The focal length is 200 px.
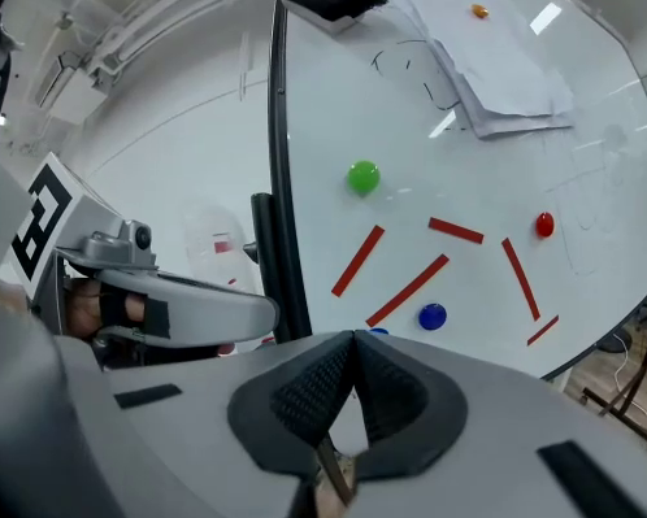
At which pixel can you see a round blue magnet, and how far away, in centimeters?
(430,318), 17.8 centimeters

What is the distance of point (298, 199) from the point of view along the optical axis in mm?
187

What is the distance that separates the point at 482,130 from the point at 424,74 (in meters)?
0.091

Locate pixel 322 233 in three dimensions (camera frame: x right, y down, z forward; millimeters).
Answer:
(-1, -25, 188)

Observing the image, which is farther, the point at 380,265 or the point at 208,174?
the point at 208,174

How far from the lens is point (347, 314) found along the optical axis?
0.198 meters

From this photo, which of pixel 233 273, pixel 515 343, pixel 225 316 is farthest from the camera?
pixel 233 273

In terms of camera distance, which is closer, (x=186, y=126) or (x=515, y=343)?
(x=515, y=343)

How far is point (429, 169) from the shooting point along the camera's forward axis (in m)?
0.160

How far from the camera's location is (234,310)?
108 mm

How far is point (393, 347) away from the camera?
3.61 inches

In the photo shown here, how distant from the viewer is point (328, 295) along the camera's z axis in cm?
19.8

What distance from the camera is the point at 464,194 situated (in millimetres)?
157

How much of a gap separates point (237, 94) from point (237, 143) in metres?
0.400

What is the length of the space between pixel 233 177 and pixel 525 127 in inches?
53.18

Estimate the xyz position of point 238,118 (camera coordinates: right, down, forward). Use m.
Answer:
(-0.599, -0.902, 1.079)

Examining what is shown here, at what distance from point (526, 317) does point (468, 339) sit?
88 millimetres

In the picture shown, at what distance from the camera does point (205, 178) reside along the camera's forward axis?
1.186 m
